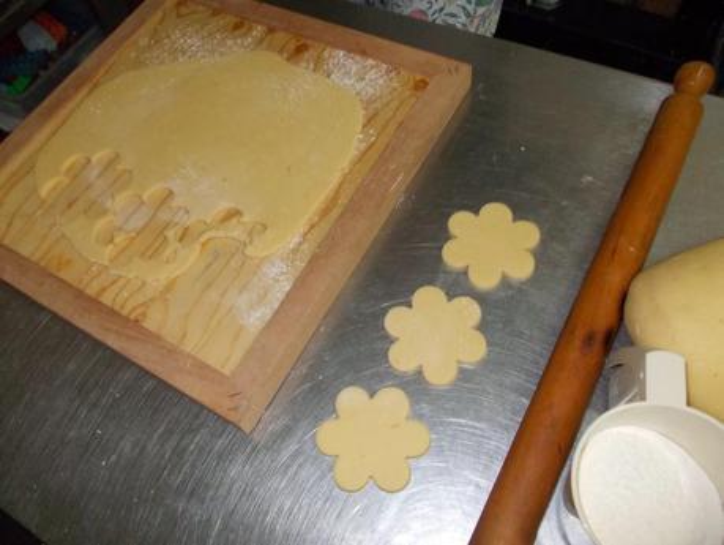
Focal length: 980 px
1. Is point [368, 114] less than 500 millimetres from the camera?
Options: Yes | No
No
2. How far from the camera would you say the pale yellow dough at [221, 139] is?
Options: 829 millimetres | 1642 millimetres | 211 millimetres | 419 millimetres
829 millimetres
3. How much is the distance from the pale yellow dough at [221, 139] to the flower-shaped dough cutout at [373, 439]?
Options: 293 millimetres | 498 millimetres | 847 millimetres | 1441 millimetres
293 millimetres
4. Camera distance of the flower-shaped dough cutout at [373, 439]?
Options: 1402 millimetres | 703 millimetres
703 millimetres
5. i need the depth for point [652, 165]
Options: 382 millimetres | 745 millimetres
745 millimetres
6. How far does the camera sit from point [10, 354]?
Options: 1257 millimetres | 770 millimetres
770 millimetres
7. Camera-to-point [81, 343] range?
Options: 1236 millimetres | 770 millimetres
770 millimetres
